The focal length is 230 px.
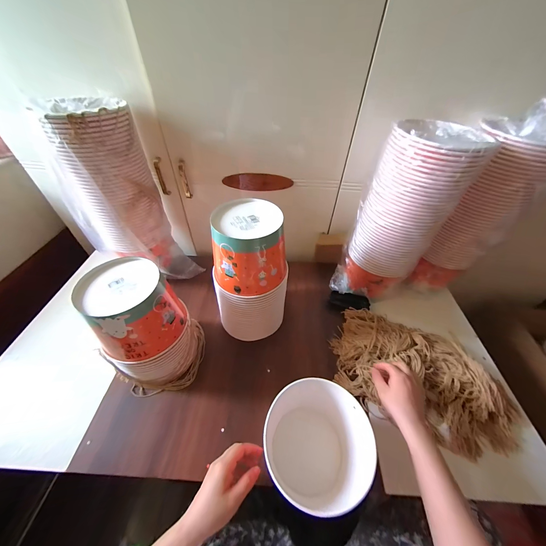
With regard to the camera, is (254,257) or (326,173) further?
(326,173)

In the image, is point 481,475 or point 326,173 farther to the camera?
point 326,173

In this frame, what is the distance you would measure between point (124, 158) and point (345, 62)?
2.588 feet

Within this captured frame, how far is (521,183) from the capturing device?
0.45 m

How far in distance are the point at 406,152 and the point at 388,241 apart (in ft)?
0.61

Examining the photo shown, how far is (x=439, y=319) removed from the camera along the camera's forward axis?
66.6 centimetres

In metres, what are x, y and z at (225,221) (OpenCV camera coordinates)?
(-0.088, -0.094, 0.423)

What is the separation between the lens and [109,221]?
0.55 meters

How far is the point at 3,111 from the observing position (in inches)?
31.73

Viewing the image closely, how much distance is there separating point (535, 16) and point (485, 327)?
0.97 meters

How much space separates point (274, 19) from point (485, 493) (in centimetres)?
123.7

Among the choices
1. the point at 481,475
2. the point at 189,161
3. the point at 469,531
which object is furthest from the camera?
the point at 189,161

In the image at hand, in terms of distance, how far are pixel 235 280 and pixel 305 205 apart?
0.61m

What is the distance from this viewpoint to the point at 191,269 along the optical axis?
75.0cm

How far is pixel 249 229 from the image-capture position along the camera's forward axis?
0.41 meters

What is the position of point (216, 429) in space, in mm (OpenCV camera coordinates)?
(-111, 310, 453)

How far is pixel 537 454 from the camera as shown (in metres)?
0.46

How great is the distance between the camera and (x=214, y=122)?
0.75 meters

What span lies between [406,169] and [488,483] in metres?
0.59

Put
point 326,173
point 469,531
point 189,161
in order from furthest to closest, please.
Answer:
point 326,173 > point 189,161 > point 469,531

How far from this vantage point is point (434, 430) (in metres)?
0.47

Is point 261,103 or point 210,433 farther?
point 261,103

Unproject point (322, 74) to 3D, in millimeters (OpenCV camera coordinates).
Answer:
(172, -693, 799)
